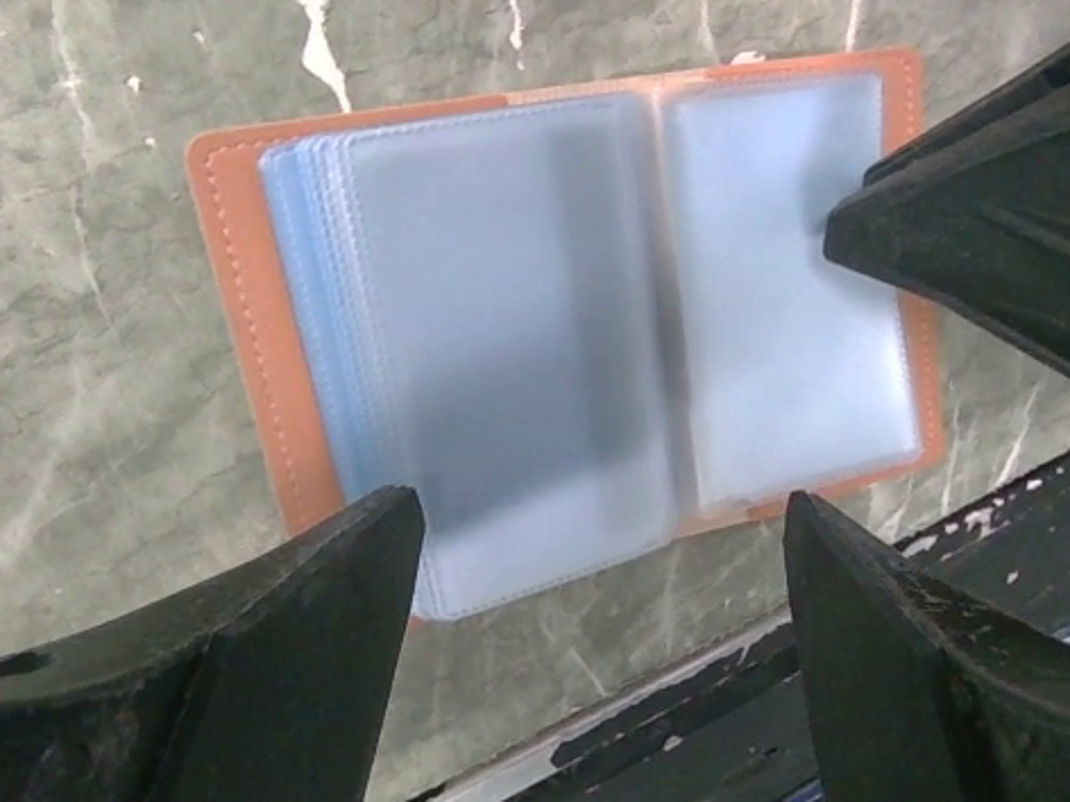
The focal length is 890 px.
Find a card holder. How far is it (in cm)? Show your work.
Location: (554, 309)
Edges: (550, 92), (611, 562)
Size in the image = sqrt((611 - 550)^2 + (562 - 92)^2) = 474 px
Physical size: about 10.0 cm
Depth = focal length * physical size / size in the image = 890 * 10.0 / 474 = 18.8 cm
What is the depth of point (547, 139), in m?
0.172
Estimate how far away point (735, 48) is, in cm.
19.0
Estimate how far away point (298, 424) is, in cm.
17.3
